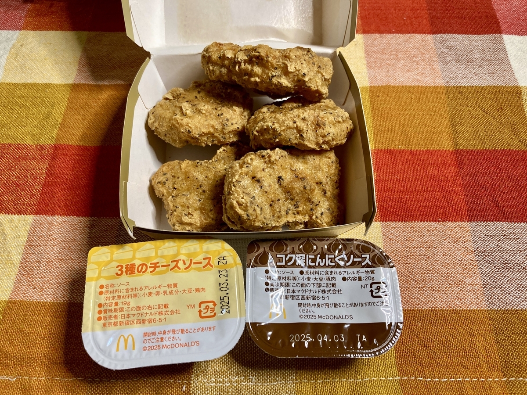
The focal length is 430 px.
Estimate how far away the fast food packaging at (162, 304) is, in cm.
17.1
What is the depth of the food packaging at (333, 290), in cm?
17.5
